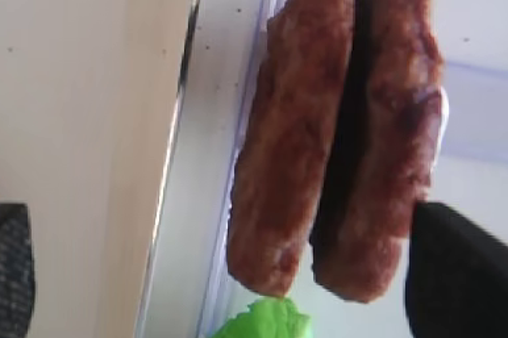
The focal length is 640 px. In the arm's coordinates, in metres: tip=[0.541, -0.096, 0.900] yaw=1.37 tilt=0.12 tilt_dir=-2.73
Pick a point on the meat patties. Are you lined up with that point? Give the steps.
Meat patties: pixel (298, 121)
Spot straight below the gripper: (238, 95)
Gap right in the image ≈ 0.015 m
Gap up in the image ≈ 0.017 m (measured parallel to the ground, though from here the point appears below the landing spot)
Image right, in the arm's axes = (cos(yaw), sin(yaw)) = (cos(1.37), sin(1.37)) = (0.199, 0.980)
Image up, in the arm's axes = (-sin(yaw), cos(yaw)) = (-0.980, 0.199)
Move = gap right * image right + gap up * image up = 0.015 * (0.199, 0.980) + 0.017 * (-0.980, 0.199) = (-0.014, 0.018) m
Target = tip + move = (0.541, -0.096) + (-0.014, 0.018) = (0.527, -0.078) m
Distance to move = sqrt((-0.014)^2 + 0.018^2) = 0.023 m
Lined up (within 0.02 m)? 0.023 >= 0.02, so no
